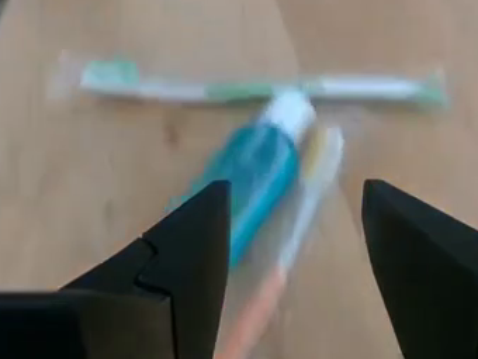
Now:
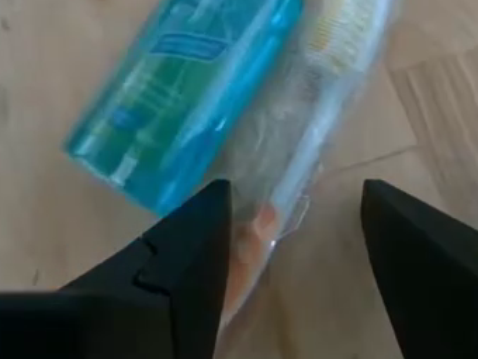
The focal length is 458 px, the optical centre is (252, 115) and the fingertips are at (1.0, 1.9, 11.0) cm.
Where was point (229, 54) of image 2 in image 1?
[257, 191]
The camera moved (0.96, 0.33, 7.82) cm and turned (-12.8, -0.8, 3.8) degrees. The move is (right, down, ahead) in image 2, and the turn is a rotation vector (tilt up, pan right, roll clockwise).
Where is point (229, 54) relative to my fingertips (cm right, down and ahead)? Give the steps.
In image 1: (257, 191)
Lens distortion: small
Corrected for the turn = (257, 191) rotated by (12.8, 0.8, -3.8) degrees = (265, 87)
Shift in x = 265 − 229 = 36 px
Pixels from centre = 265 − 252 = 13 px
Depth = (focal length × move right − pixels from centre × move ahead) ÷ shift = (458 × 0.96 − 13 × 7.82) ÷ 36 = (439.68 − 101.66) ÷ 36 = 338.02 ÷ 36 = 9.4 cm
Right of the camera = (x − centre x) × depth ÷ focal length = (229 − 252) × 9.4 ÷ 458 = -0.5 cm
Down from the camera = (y − centre y) × depth ÷ focal length = (54 − 115) × 9.4 ÷ 458 = -1.3 cm
Offset = (right, down, depth) − fingertips = (-0.5, -1.3, 9.4) − (1.0, 1.9, 11.0) = (-1.5, -3.2, -1.6) cm
Between the fingers? no
